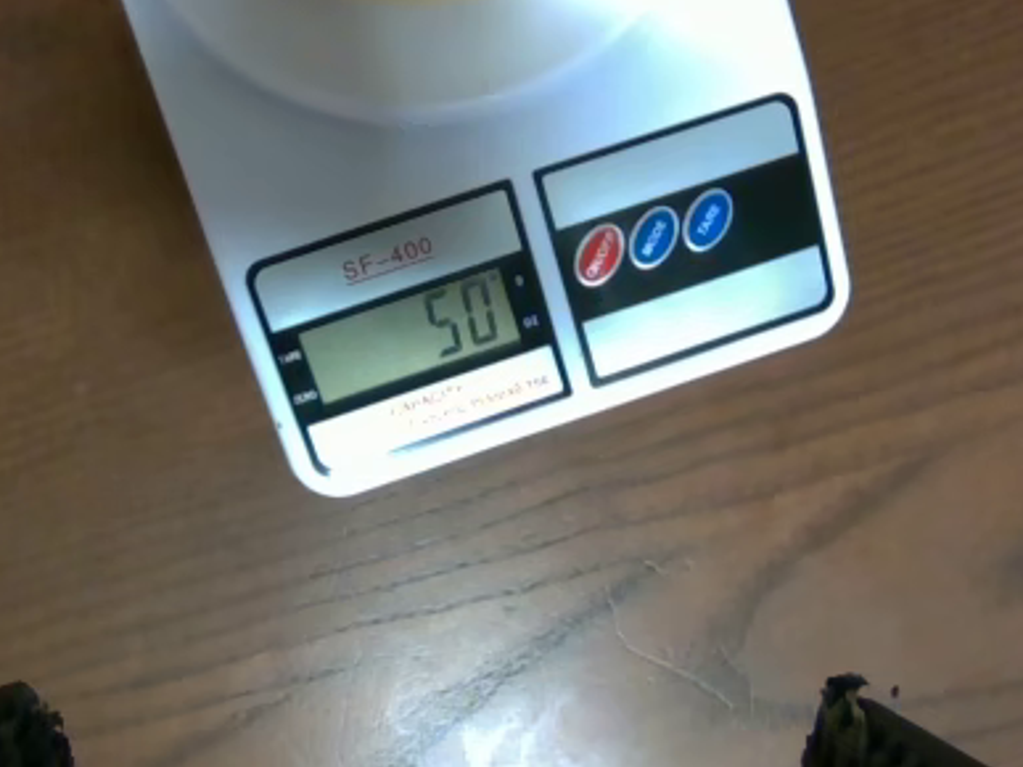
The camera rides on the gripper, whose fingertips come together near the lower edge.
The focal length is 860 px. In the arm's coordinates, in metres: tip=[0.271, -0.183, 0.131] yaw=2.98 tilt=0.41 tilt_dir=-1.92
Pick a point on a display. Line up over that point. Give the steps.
Display: pixel (445, 326)
Where the gripper would land: (396, 540)
Offset right in the picture ≈ 0.010 m
Offset up in the picture ≈ 0.056 m
Picture right, in the arm's axes = (cos(yaw), sin(yaw)) = (cos(2.98), sin(2.98)) = (-0.987, 0.161)
Picture up, in the arm's axes = (-sin(yaw), cos(yaw)) = (-0.161, -0.987)
Move = offset right · picture right + offset up · picture up = 0.010 · (-0.987, 0.161) + 0.056 · (-0.161, -0.987) = (-0.019, -0.054) m
New position = tip + move = (0.271, -0.183) + (-0.019, -0.054) = (0.252, -0.237) m
Length of the move = √((-0.019)² + (-0.054)²) = 0.057 m
Lined up to begin with (within 0.02 m)? 0.057 ≥ 0.02, so no
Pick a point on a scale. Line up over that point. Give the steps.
Scale: pixel (508, 175)
Where the gripper would land: (396, 540)
Offset right in the picture ≈ 0.024 m
Offset up in the picture ≈ 0.092 m
Picture right, in the arm's axes = (cos(yaw), sin(yaw)) = (cos(2.98), sin(2.98)) = (-0.987, 0.161)
Picture up, in the arm's axes = (-sin(yaw), cos(yaw)) = (-0.161, -0.987)
Move = offset right · picture right + offset up · picture up = 0.024 · (-0.987, 0.161) + 0.092 · (-0.161, -0.987) = (-0.038, -0.087) m
New position = tip + move = (0.271, -0.183) + (-0.038, -0.087) = (0.233, -0.270) m
Length of the move = √((-0.038)² + (-0.087)²) = 0.095 m
Lined up to begin with (within 0.02 m)? 0.095 ≥ 0.02, so no
